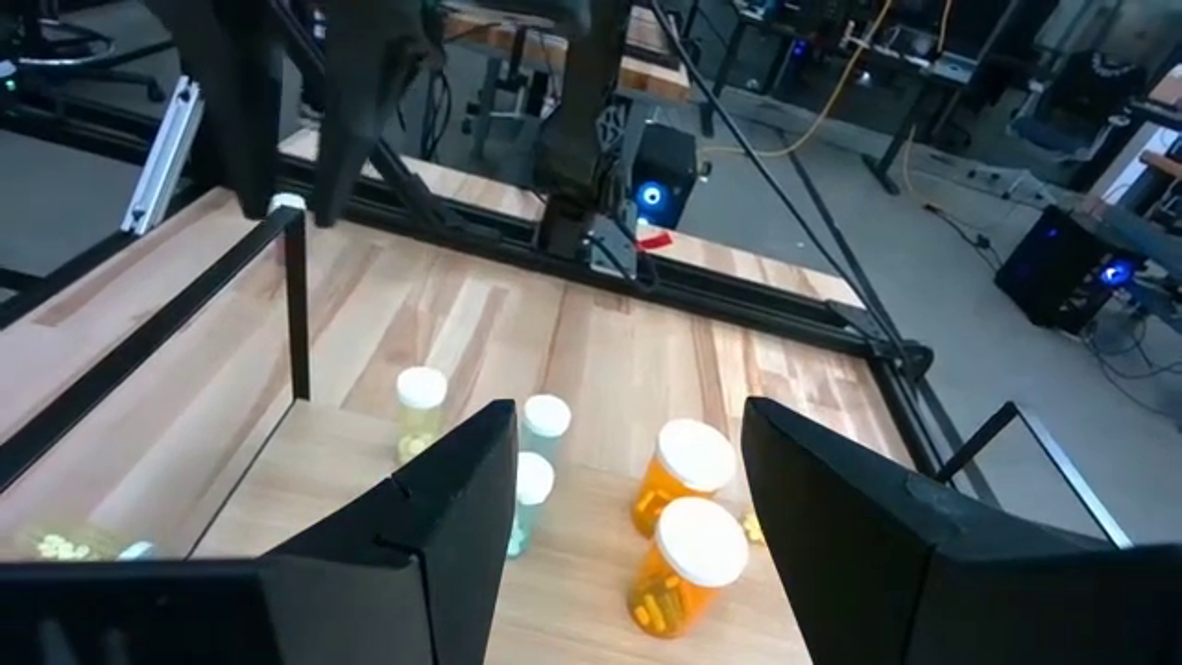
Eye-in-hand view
<question>If the camera photo were rotated 360 degrees, which side of the white cap at pixel column 699, row 532 would the pale yellowish bottle at pixel column 420, row 379 appear on: right or left?
Options: right | left</question>
<answer>left</answer>
<question>Starting your eye at the white cap at pixel column 699, row 532 in the image and moving it to the pale yellowish bottle at pixel column 420, row 379, does your gaze move left or right?
Options: left | right</question>
<answer>left</answer>
